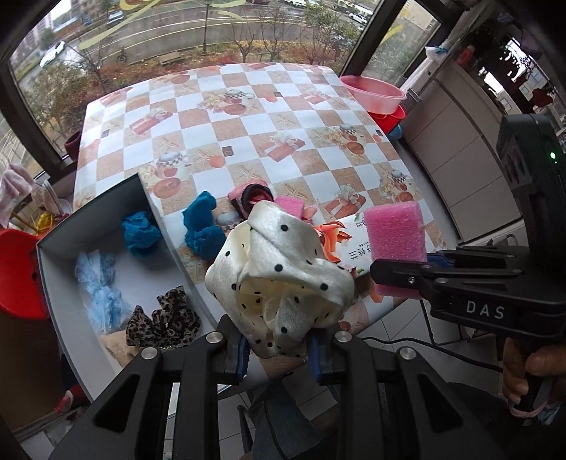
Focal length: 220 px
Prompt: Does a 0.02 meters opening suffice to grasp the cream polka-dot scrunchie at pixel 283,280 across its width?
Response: No.

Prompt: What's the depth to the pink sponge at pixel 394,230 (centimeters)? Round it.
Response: The camera is 14 centimeters from the pink sponge at pixel 394,230.

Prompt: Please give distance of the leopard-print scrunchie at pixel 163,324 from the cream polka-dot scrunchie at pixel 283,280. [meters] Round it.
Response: About 0.24 meters, straight-line.

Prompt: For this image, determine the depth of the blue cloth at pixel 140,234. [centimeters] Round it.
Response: Estimated at 24 centimeters.

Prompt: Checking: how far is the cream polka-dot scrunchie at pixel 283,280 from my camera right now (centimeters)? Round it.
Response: Around 7 centimeters.

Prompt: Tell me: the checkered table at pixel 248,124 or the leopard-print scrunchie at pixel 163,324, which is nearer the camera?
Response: Pretty sure it's the leopard-print scrunchie.

